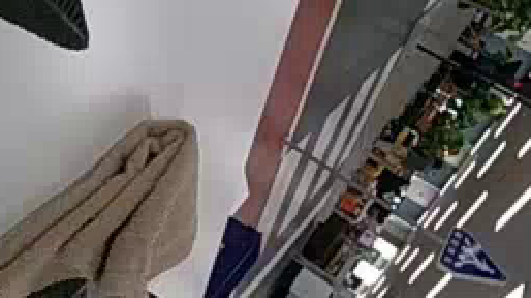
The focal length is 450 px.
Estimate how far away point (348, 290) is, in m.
8.872
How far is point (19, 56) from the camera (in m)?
0.244
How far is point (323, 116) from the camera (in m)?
4.674
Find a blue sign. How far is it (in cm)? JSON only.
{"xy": [465, 261], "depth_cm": 328.0}
